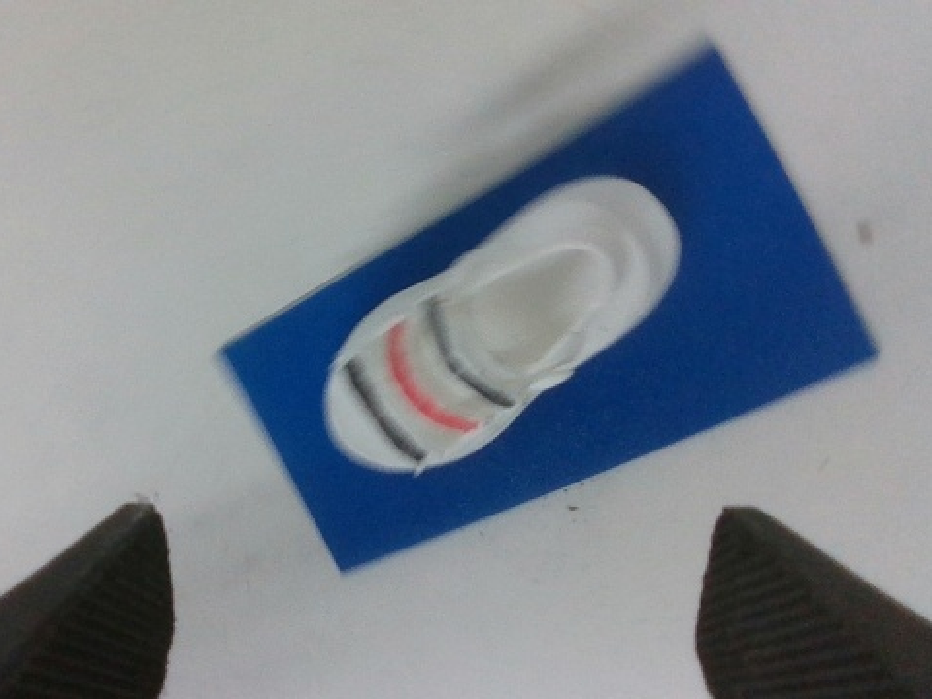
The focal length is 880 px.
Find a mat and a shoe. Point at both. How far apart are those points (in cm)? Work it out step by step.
Mat: pixel (732, 253), depth ~ 25.5 cm
Shoe: pixel (509, 319), depth ~ 24.7 cm
Offset across the image ~ 6.8 cm
Depth offset = 25.5 - 24.7 = 0.8 cm
Total distance = sqrt(offset across the image**2 + depth offset**2) = sqrt(6.8**2 + 0.8**2) = 6.8 cm
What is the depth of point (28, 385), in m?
0.348
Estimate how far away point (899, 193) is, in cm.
24.1
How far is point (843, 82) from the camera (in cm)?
23.7
